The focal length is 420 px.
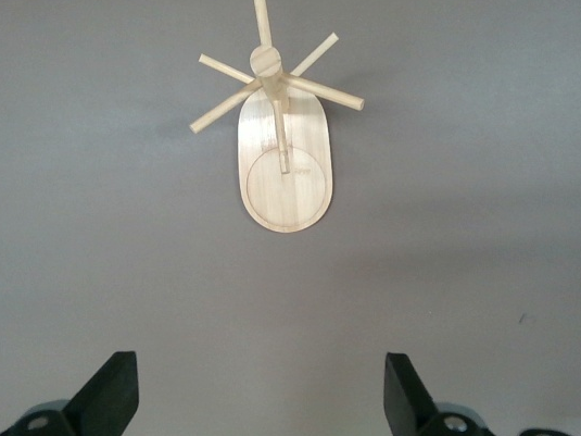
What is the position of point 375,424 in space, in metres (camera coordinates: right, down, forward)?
(0.139, 0.338, 0.686)

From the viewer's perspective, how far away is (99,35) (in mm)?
610

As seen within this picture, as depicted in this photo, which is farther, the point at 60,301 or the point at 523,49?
the point at 60,301

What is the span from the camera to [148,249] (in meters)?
0.653

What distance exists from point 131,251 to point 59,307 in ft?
0.504

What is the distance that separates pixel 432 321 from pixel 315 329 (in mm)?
185

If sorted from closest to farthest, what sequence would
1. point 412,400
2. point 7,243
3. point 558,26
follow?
point 412,400 < point 558,26 < point 7,243

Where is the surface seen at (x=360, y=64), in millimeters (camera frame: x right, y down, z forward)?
(101, -222, 611)

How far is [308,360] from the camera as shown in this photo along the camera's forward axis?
673mm

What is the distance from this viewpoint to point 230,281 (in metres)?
0.658

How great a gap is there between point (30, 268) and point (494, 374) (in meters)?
0.759

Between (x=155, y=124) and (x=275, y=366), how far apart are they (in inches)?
16.57

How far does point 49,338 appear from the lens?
675 millimetres

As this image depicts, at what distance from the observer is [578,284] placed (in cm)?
64.9

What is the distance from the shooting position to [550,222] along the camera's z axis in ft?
2.091

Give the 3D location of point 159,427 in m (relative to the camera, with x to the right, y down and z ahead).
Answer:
(-0.219, 0.349, 0.694)

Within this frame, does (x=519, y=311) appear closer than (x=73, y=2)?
No

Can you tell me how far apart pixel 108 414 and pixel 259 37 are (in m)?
0.578

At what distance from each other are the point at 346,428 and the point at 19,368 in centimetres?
54.9

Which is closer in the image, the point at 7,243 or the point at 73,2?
the point at 73,2

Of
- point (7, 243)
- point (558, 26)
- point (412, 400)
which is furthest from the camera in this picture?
point (7, 243)

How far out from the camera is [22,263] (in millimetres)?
659

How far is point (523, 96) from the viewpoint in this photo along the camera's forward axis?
2.013ft
